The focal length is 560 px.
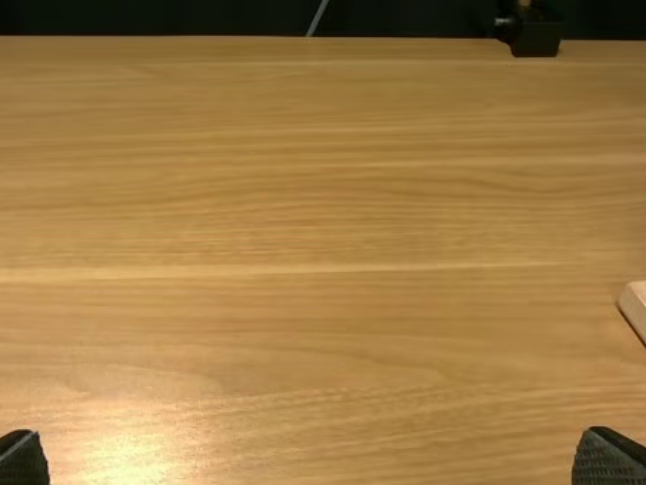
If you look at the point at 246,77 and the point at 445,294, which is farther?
the point at 246,77

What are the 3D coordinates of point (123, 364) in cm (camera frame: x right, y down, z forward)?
(-9.3, 5.7, 25.5)

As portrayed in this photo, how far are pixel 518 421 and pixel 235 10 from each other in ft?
1.678

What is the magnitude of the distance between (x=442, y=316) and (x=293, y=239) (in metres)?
0.098

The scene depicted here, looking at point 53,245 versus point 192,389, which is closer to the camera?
point 192,389

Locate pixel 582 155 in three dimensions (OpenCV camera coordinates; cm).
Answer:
(19.4, -6.5, 42.6)

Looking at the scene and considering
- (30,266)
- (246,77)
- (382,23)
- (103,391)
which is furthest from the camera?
(382,23)

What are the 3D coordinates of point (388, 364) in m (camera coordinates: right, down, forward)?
(0.031, 0.058, 0.265)

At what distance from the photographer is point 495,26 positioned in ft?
1.968

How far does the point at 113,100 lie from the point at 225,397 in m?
0.309

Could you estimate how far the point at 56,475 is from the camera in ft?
0.696

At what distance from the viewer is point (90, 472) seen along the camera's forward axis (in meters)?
0.214

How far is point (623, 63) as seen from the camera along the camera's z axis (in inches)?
22.43

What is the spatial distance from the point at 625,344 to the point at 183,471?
8.71 inches

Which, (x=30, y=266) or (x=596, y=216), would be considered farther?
(x=596, y=216)

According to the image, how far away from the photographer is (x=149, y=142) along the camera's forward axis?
0.410m

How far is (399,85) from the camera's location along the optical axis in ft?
1.655

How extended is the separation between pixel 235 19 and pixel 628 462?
0.609 metres

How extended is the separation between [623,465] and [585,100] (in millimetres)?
492

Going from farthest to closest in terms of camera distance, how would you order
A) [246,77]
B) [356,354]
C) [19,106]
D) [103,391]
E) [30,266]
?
[246,77], [19,106], [30,266], [356,354], [103,391]

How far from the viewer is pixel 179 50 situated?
54.2 cm

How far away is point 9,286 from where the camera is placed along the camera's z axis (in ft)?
0.951

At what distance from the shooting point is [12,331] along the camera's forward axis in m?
0.267
